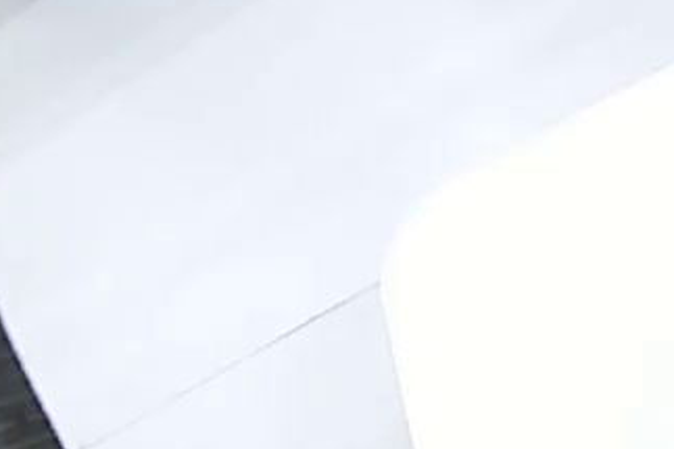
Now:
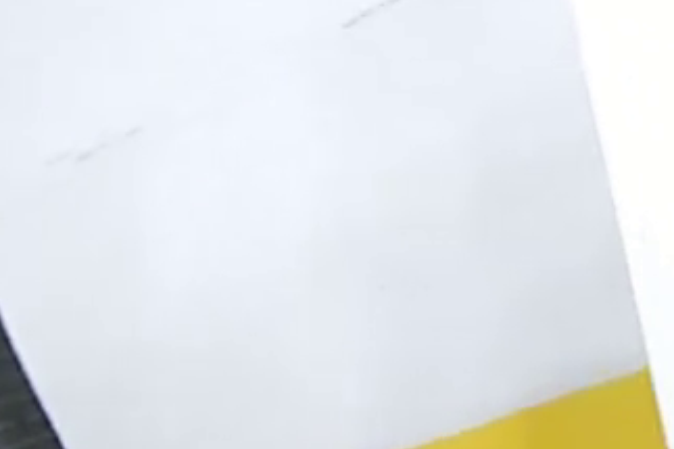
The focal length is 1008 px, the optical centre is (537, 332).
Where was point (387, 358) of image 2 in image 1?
out of view
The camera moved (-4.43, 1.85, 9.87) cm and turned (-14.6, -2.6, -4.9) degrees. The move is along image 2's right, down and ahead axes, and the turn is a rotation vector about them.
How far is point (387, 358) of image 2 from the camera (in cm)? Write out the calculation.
In image 1: out of view, so can't triangulate
Depth ≈ 113.8 cm
